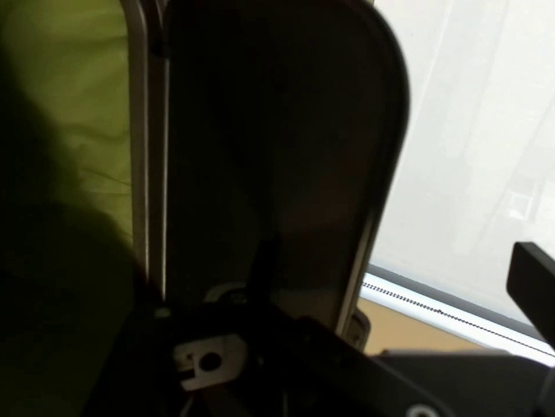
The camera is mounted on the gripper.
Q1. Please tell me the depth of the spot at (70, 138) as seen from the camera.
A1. Approximately 21.2 centimeters.

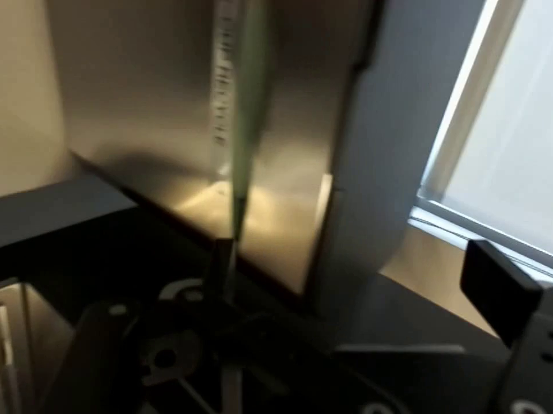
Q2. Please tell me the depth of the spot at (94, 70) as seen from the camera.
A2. Approximately 24.6 centimeters.

